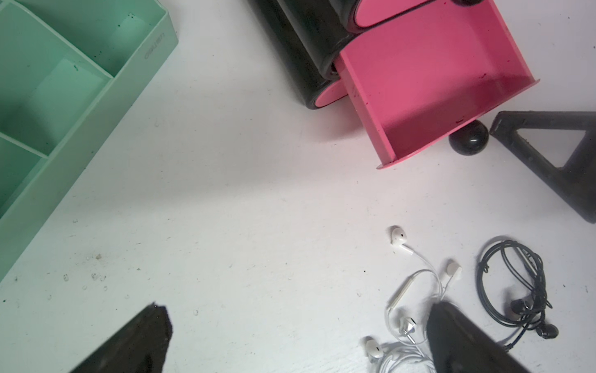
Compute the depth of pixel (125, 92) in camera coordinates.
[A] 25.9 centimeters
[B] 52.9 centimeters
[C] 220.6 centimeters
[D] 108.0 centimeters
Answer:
[A]
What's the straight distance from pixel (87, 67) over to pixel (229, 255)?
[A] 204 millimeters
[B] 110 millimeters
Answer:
[A]
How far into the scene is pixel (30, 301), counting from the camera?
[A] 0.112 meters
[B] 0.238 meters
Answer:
[B]
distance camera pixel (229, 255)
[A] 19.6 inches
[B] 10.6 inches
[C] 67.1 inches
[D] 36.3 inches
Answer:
[B]
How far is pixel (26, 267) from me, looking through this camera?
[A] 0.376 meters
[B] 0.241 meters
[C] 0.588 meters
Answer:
[B]
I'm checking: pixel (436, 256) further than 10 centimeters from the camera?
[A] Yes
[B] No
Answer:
[A]
